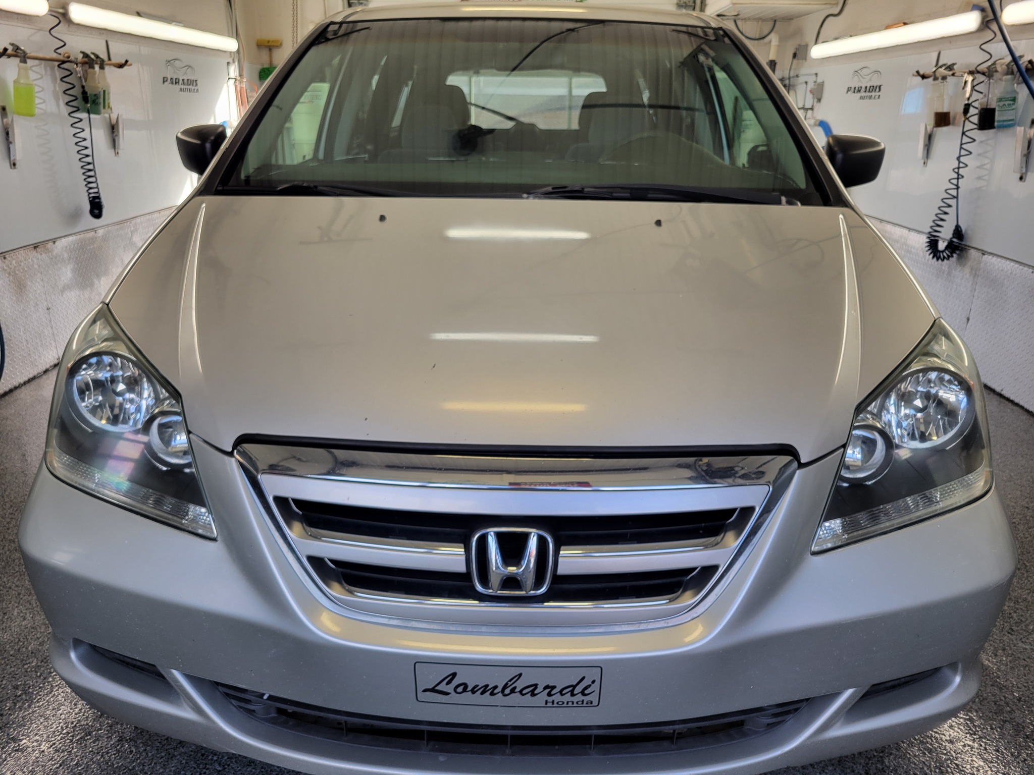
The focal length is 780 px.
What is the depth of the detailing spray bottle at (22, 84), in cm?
369.7
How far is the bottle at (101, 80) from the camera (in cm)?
438.4
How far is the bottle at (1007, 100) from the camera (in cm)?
380.0
